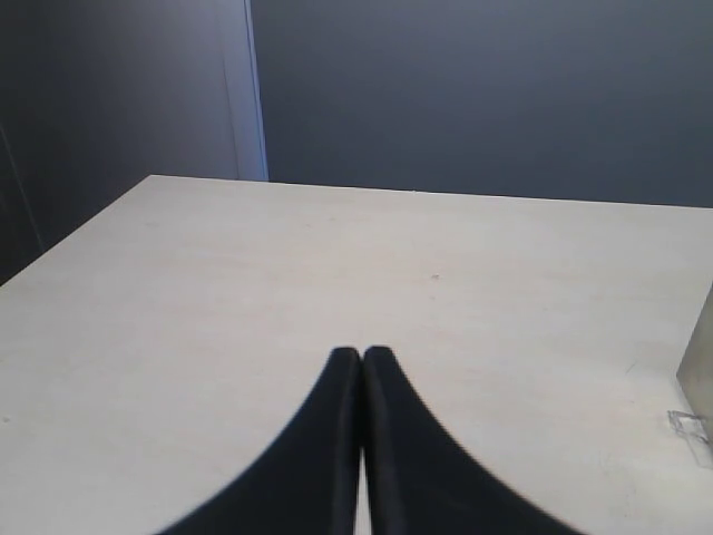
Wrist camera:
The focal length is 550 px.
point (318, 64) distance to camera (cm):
96.6
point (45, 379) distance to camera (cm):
42.0
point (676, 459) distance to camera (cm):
34.8
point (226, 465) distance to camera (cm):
34.5
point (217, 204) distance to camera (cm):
70.2
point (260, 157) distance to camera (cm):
108.8
